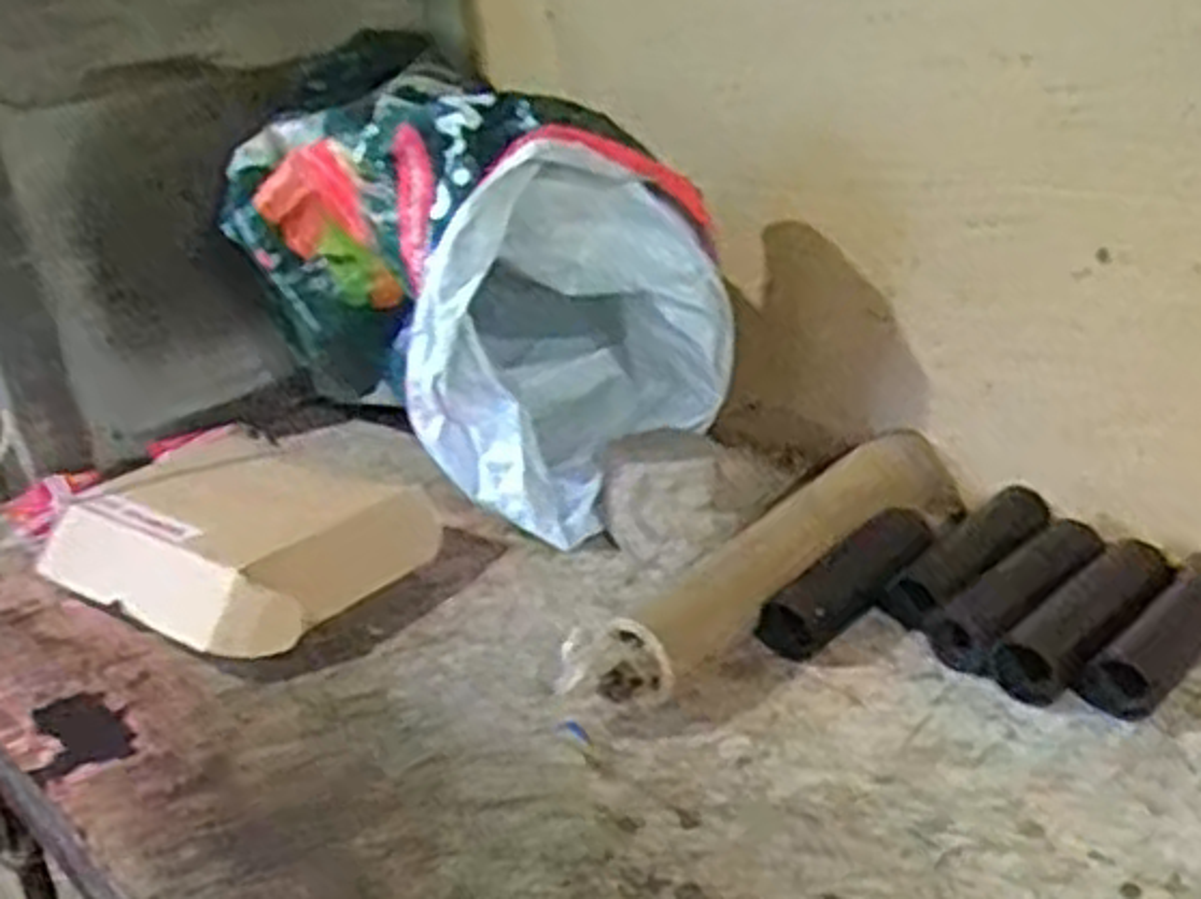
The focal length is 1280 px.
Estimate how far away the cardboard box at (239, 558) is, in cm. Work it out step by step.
Opposite edges: (37, 571), (441, 525)
Actual size ≈ 37.7 cm
Size in pixels = √((441 - 37)² + (571 - 525)²) = 407 px
Distance from the camera = focal length × actual size / size in pixels = 1280 × 37.7 / 407 = 118.6 cm
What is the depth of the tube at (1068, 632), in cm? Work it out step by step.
Opposite edges: (1153, 546), (1006, 692)
Actual size ≈ 15.7 cm
Size in pixels = √((1153 - 1006)² + (692 - 546)²) = 207 px
Distance from the camera = focal length × actual size / size in pixels = 1280 × 15.7 / 207 = 97.1 cm
